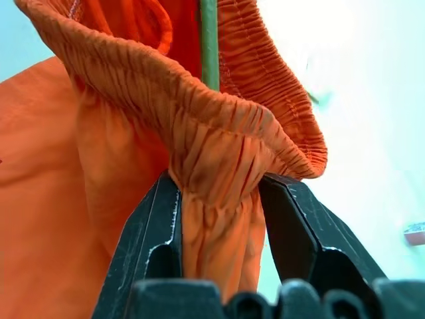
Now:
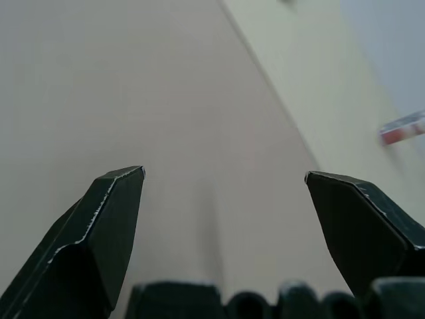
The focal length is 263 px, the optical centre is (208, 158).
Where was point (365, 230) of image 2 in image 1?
on the gripper
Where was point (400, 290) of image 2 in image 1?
on the gripper
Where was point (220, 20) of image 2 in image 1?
hidden
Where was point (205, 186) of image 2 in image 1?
hidden
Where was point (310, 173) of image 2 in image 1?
on the gripper
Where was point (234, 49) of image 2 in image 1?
hidden
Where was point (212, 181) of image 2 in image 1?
hidden
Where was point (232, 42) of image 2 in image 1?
hidden
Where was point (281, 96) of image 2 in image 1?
hidden
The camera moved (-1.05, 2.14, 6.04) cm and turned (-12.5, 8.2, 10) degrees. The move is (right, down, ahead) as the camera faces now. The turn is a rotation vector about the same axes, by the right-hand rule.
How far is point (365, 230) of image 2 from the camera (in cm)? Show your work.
Same point in image 1: it moves with the camera, so can't triangulate
Estimated depth: about 6.6 cm
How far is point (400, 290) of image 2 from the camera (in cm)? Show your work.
Same point in image 1: it moves with the camera, so can't triangulate
Estimated depth: about 4.9 cm
